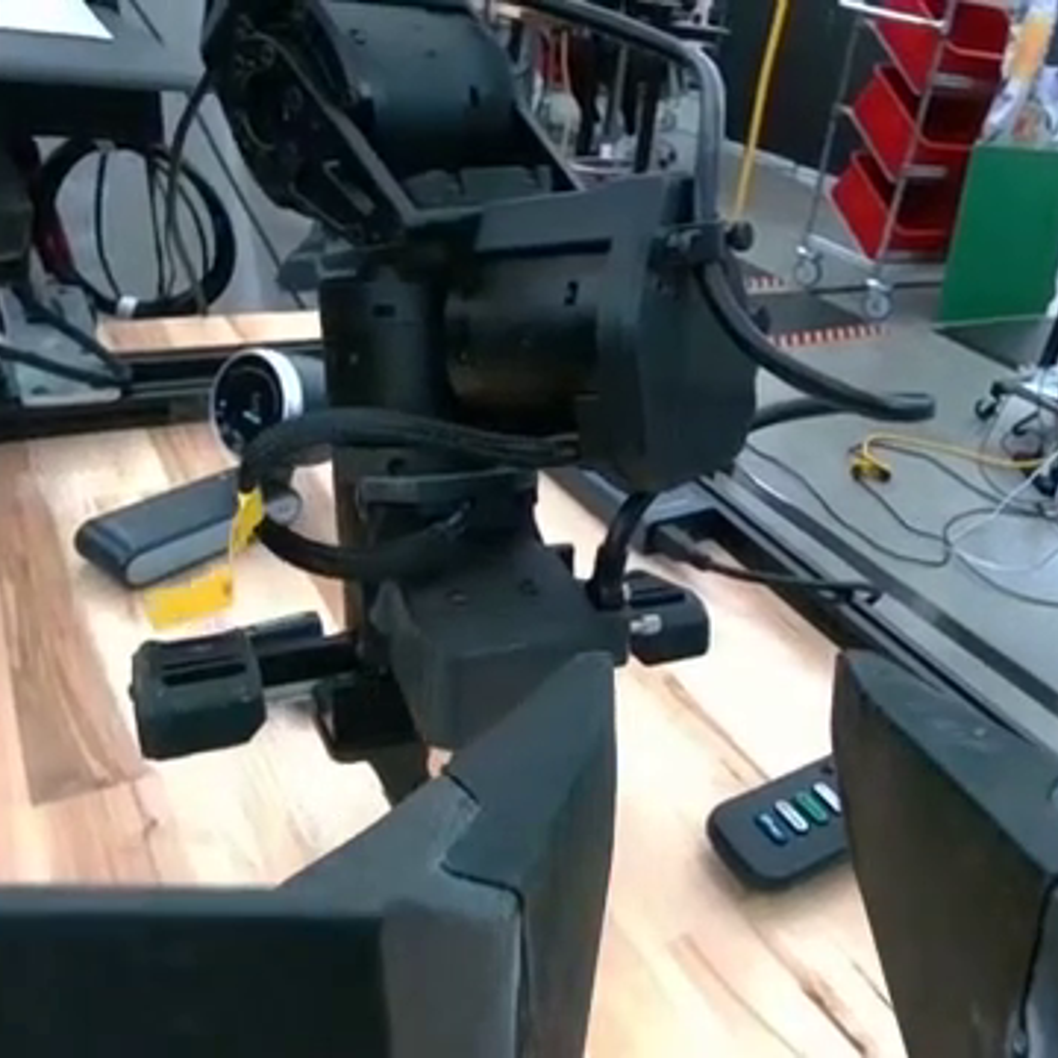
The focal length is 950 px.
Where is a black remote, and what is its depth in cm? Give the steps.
Position in the image: (774, 827)
Edge pixels: (764, 787), (804, 876)
Apparent size = √((804 - 764)² + (876 - 787)²) = 98 px
Real size ≈ 3.7 cm
Distance = focal length · real size / apparent size = 950 · 3.7 / 98 = 35.9 cm
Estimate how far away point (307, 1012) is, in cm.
3.5
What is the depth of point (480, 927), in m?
0.055
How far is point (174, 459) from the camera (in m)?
0.553
